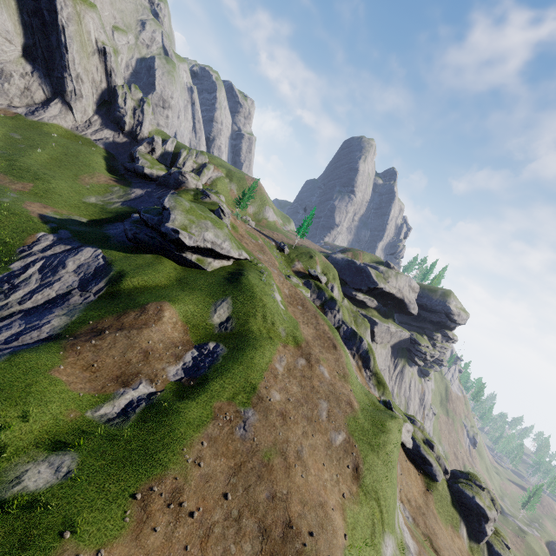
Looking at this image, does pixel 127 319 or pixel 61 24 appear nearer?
pixel 127 319

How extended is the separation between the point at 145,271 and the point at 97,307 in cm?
651

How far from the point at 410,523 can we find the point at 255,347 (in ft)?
77.7

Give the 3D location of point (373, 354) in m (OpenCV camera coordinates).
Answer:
(15.29, 12.22, 44.69)

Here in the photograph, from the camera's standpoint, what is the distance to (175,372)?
72.2 ft

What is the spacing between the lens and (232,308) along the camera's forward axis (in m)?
30.4

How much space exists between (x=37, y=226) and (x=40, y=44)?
54.9m

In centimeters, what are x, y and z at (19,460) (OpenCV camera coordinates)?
(-1224, 866, 1316)

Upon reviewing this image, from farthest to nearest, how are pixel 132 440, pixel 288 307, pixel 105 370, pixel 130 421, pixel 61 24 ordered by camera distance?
pixel 61 24 → pixel 288 307 → pixel 105 370 → pixel 130 421 → pixel 132 440

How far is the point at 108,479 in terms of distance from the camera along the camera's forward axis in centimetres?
1349

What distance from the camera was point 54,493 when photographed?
12.3 meters

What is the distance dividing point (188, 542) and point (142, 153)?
66.6m

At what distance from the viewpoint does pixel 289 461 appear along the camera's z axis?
18203mm

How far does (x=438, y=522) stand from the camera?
1219 inches

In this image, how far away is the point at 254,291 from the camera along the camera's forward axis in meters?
32.4

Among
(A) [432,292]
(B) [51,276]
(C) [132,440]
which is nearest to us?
(C) [132,440]

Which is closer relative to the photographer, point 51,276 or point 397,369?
point 51,276

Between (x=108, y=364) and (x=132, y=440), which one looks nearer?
(x=132, y=440)

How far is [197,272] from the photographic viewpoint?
113ft

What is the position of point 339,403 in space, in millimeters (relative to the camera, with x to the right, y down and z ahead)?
(5701, 11684, 25875)

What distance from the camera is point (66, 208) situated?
140 ft

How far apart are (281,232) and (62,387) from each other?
63.8m

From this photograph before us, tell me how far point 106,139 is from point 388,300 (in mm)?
78075
